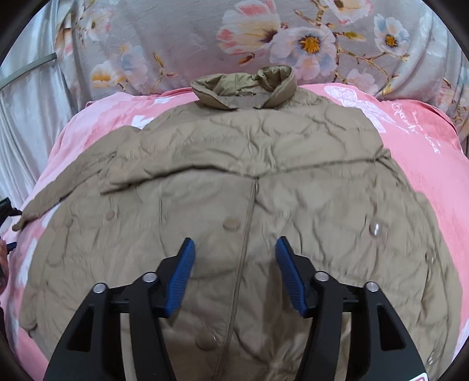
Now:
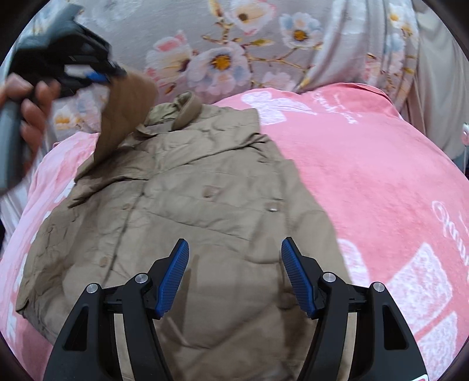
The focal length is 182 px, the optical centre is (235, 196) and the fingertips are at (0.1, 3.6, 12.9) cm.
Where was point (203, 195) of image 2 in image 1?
[369, 231]
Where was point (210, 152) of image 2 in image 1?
[344, 157]
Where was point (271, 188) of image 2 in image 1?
[428, 235]
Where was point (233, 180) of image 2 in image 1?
[393, 213]
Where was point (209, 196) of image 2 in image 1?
[377, 235]
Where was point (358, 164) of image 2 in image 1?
[454, 206]
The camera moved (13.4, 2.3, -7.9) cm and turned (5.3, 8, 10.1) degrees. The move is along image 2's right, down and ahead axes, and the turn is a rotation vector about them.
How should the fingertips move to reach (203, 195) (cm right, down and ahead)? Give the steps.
Same point in image 1: (369, 231)
Lens distortion: too large to triangulate
Depth ≈ 19.9 cm
Right of the camera = (x − centre x) × depth / focal length = (203 − 235) × 19.9 / 182 = -3.5 cm
Down from the camera = (y − centre y) × depth / focal length = (195 − 196) × 19.9 / 182 = -0.1 cm
From the fingertips = (right, down, depth) − fingertips = (-3.5, -0.1, 19.9) − (0.1, 3.6, 12.9) = (-3.6, -3.7, 7.0) cm
Between the fingers? no
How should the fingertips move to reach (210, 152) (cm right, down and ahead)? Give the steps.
Same point in image 1: (344, 157)
Lens distortion: too large to triangulate
Depth ≈ 28.5 cm
Right of the camera ≈ -4.0 cm
Down from the camera ≈ -7.1 cm
From the fingertips = (right, down, depth) − fingertips = (-4.0, -7.1, 28.5) − (0.1, 3.6, 12.9) = (-4.1, -10.7, 15.6) cm
Between the fingers? no
